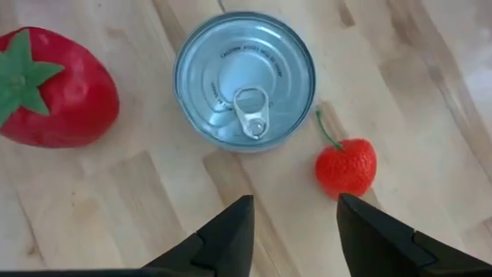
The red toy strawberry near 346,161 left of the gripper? no
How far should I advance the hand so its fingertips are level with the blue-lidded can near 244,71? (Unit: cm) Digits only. 9.0
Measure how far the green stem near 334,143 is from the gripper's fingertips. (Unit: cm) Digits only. 9.2
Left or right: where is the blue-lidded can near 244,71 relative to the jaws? left
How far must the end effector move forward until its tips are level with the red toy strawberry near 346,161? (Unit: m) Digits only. 0.073
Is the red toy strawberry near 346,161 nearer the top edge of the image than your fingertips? yes
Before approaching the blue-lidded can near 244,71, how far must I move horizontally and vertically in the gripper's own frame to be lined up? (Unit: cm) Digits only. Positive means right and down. [-2.9, -4.3]
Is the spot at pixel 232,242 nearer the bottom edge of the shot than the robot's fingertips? yes
